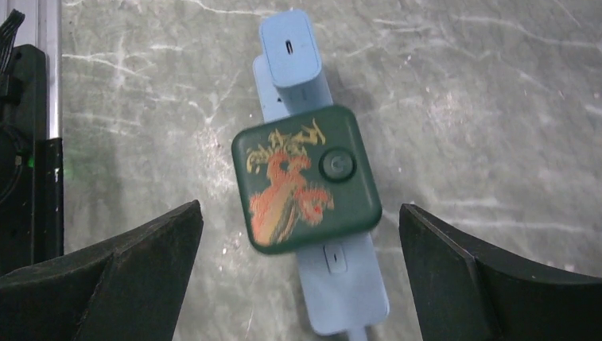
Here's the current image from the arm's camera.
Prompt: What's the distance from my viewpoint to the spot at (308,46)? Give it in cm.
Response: 17.4

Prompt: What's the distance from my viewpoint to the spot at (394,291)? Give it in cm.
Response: 20.7

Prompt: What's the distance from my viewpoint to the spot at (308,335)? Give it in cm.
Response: 21.0

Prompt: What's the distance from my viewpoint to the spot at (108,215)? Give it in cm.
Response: 25.0

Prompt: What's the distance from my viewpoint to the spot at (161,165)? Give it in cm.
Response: 25.1

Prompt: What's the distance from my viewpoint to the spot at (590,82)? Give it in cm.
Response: 21.4

